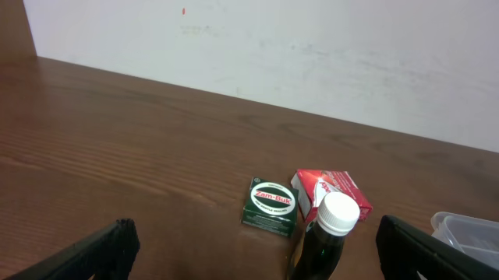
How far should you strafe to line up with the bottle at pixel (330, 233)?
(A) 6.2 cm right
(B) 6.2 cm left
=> (A) 6.2 cm right
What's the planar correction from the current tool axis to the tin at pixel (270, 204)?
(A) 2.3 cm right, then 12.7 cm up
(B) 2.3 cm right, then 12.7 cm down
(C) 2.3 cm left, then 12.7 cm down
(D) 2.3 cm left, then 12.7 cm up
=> (B) 2.3 cm right, then 12.7 cm down
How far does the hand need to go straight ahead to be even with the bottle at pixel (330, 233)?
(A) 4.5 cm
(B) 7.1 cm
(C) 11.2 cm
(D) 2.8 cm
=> (B) 7.1 cm
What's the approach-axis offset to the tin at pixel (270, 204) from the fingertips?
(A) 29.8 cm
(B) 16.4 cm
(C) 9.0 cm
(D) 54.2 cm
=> (B) 16.4 cm
